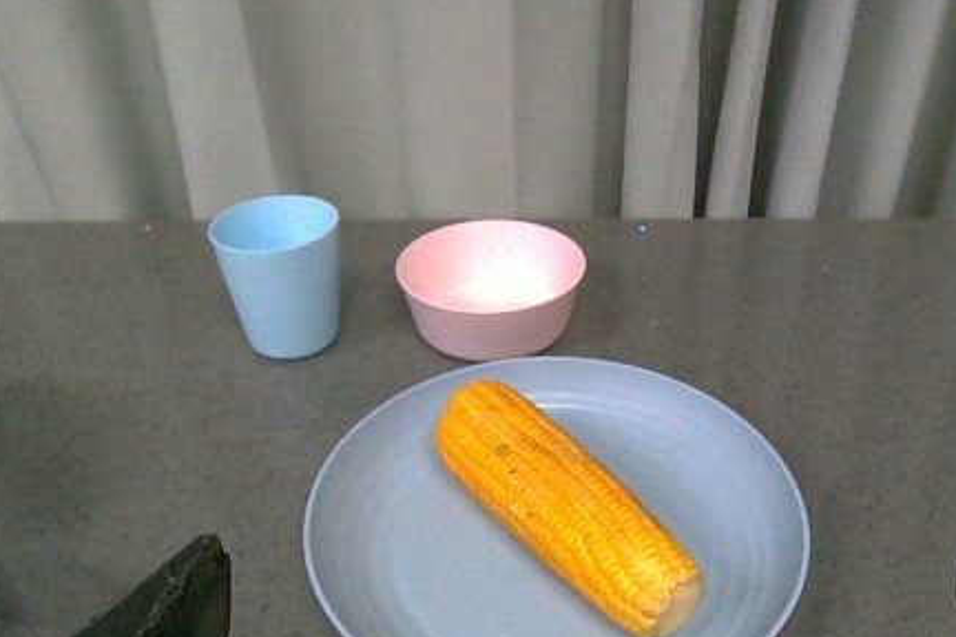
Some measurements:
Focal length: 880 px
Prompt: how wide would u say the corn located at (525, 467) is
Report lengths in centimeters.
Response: ~4.7cm

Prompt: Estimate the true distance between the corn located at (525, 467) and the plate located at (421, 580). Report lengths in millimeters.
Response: ~68mm

